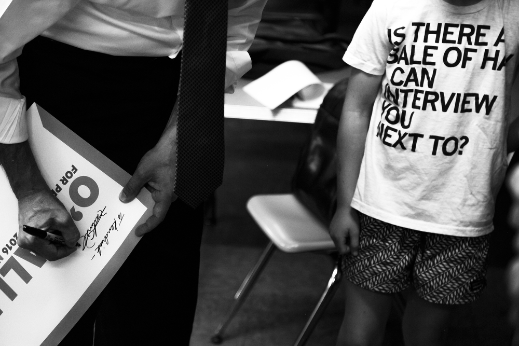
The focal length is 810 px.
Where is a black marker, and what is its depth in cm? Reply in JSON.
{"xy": [45, 235], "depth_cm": 150.6}
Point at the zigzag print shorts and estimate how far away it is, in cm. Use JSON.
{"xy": [418, 263], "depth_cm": 187.4}
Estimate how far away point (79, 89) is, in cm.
155.7
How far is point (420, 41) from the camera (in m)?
1.74
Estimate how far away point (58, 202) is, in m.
1.56
